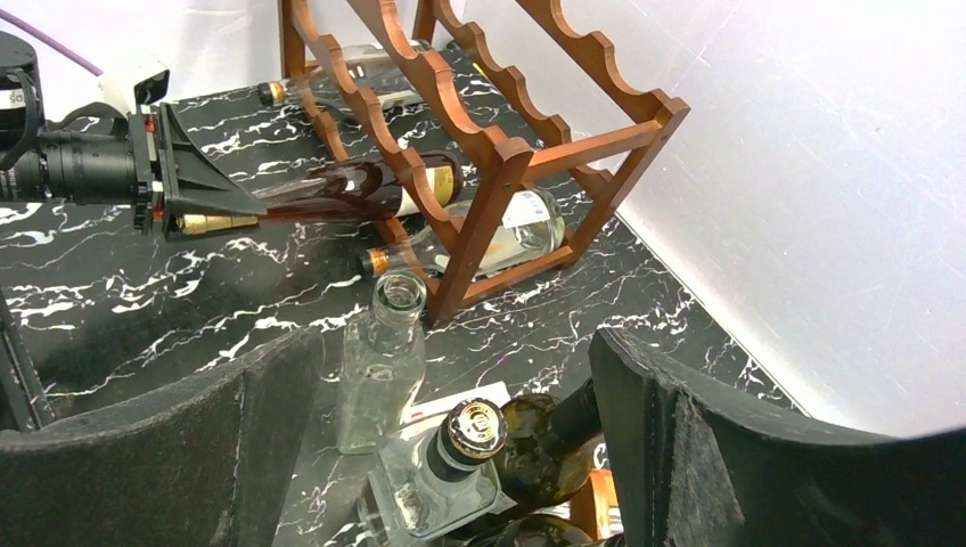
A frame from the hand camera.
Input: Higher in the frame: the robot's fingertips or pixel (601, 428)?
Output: The robot's fingertips.
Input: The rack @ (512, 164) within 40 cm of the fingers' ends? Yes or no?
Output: Yes.
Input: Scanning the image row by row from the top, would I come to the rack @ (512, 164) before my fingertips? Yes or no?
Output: Yes.
